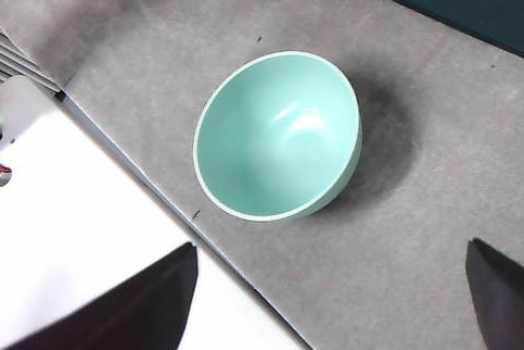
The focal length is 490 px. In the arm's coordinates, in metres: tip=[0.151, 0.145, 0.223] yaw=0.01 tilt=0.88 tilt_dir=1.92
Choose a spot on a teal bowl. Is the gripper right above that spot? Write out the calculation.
Teal bowl: at (278, 137)
Going straight down, the gripper lands at: (458, 324)
Error right in the image ≈ -0.121 m
Error up in the image ≈ 0.136 m
Image right, in the arm's axes = (cos(yaw), sin(yaw)) = (cos(0.01), sin(0.01)) = (1.000, 0.010)
Image up, in the arm's axes = (-sin(yaw), cos(yaw)) = (-0.010, 1.000)
Move = error right × image right + error up × image up = -0.121 × (1.000, 0.010) + 0.136 × (-0.010, 1.000) = (-0.122, 0.135) m
New position = tip + move = (0.151, 0.145) + (-0.122, 0.135) = (0.029, 0.280) m
Distance to move = √((-0.122)² + 0.135²) = 0.182 m
Lined up (within 0.02 m)? 0.182 ≥ 0.02, so no
